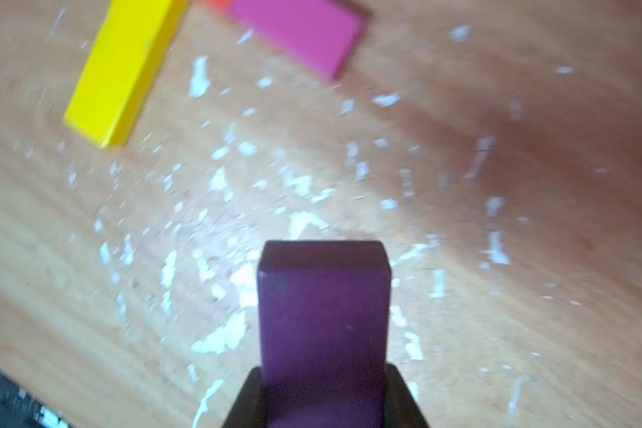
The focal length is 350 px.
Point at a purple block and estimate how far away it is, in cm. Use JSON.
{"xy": [325, 281], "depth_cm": 7.6}
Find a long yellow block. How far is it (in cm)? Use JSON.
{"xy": [144, 17], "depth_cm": 18.1}
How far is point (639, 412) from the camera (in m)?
0.174
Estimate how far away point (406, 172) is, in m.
0.181
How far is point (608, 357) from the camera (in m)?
0.174
